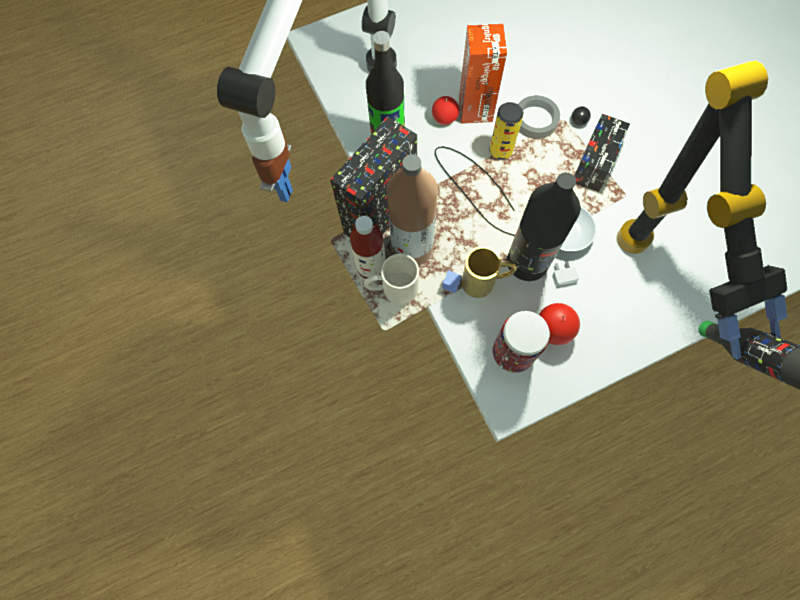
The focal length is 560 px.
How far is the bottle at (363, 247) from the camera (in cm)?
103.2
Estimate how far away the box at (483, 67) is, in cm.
120.5
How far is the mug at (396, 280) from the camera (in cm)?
109.5
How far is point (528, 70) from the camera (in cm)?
133.3
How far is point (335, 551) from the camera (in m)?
1.804
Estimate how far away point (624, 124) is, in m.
1.185
